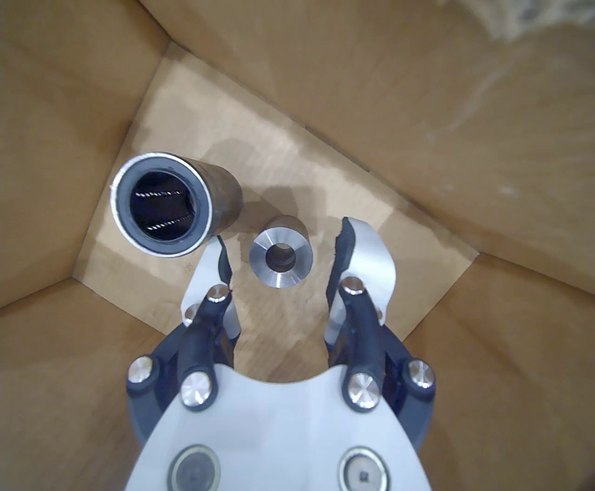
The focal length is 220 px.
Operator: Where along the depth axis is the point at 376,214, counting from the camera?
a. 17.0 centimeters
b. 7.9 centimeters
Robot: a
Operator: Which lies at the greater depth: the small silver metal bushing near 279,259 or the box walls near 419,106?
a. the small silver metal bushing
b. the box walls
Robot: a
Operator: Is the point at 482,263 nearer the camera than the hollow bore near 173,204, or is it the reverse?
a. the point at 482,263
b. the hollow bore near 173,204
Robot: b
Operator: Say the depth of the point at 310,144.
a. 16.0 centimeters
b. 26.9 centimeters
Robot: a
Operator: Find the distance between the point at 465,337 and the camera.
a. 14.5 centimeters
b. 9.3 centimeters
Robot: a
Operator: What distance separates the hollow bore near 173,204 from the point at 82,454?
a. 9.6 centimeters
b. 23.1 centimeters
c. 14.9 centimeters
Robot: c
